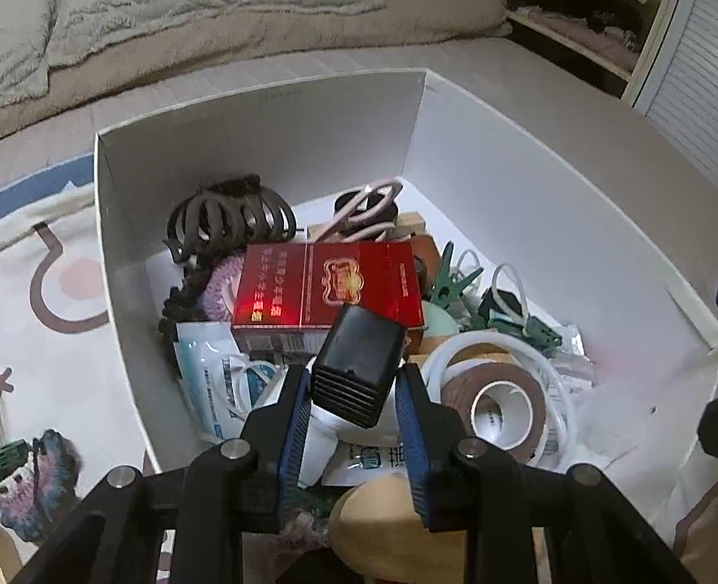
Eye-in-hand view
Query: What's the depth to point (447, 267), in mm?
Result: 243
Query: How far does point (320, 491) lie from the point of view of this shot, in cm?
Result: 15.0
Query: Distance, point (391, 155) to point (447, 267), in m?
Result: 0.130
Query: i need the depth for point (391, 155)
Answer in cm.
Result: 31.8
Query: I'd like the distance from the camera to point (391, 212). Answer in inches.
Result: 10.4
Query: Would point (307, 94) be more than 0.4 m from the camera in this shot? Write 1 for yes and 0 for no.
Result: 0
